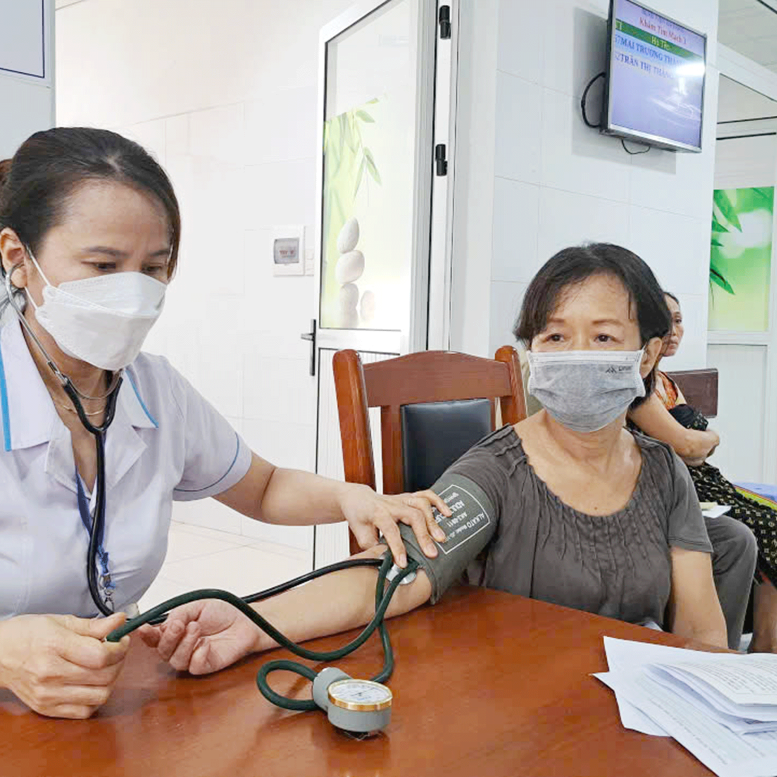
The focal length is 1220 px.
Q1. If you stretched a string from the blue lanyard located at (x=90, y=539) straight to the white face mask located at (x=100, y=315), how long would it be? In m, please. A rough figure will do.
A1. 0.2

